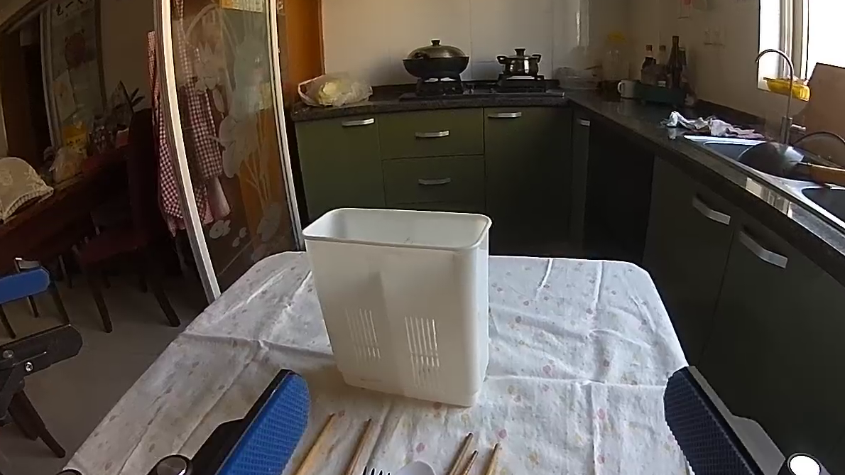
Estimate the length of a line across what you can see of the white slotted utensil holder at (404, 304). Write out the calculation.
Actual span ≈ 16.5 cm
Opposite edges: (395, 395), (398, 210)
Apparent span = √((398 − 395)² + (395 − 210)²) = 185 px
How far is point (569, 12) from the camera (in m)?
2.167
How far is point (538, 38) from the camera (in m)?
2.229
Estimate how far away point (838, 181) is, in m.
0.655
